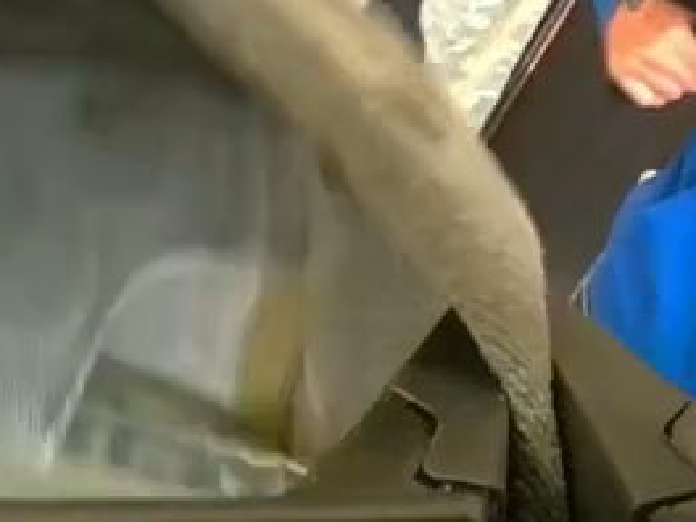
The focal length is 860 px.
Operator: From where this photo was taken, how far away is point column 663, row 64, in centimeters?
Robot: 61 cm
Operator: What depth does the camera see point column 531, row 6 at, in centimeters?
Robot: 239 cm
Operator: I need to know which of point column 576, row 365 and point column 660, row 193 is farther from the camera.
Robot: point column 660, row 193
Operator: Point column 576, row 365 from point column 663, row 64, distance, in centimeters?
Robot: 60 cm
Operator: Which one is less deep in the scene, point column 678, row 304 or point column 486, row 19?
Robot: point column 678, row 304
